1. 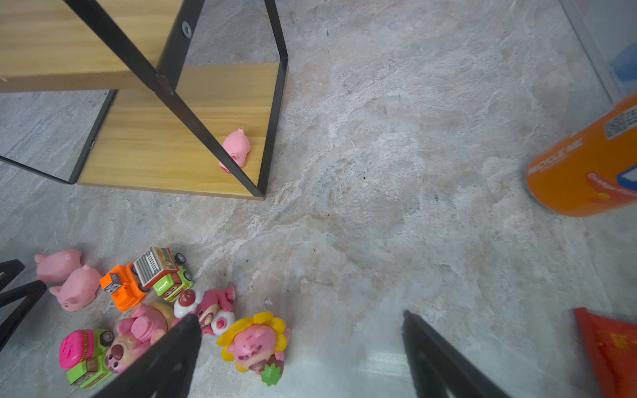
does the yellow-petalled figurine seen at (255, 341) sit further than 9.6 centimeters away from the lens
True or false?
true

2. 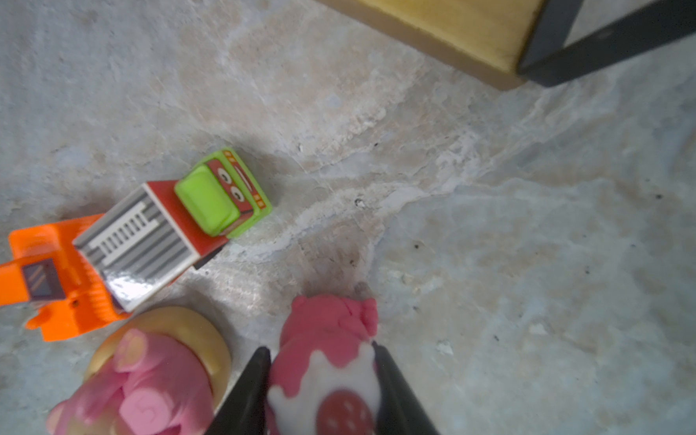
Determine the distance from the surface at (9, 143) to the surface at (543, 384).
25.7 centimeters

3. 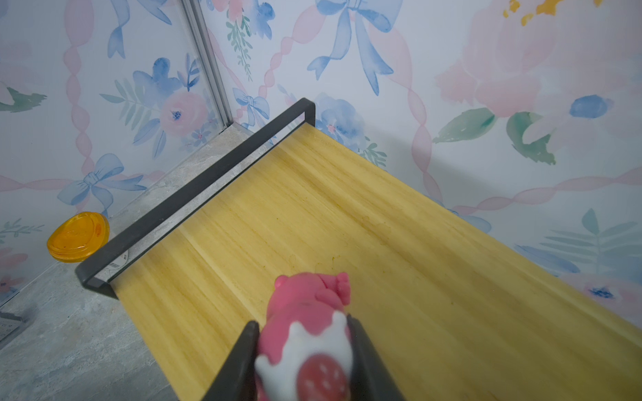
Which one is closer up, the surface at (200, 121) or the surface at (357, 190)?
the surface at (357, 190)

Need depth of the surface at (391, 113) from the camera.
43.8 centimeters

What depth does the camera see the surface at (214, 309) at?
13.8 centimeters

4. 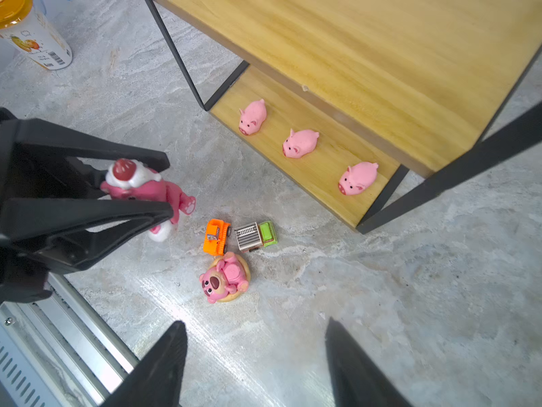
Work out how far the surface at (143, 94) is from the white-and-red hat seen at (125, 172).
33.2 centimeters

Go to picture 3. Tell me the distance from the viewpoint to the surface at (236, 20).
49.1 centimeters

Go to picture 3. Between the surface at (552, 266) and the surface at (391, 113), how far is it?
39.0 centimeters

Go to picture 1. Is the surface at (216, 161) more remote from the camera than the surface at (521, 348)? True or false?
true

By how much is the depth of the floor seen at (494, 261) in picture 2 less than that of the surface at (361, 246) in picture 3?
4.0 centimeters

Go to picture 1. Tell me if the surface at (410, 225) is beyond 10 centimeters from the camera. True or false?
true

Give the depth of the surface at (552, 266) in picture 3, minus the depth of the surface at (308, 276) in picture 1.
22.0 centimeters

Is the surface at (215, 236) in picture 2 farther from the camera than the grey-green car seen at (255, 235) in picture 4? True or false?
false

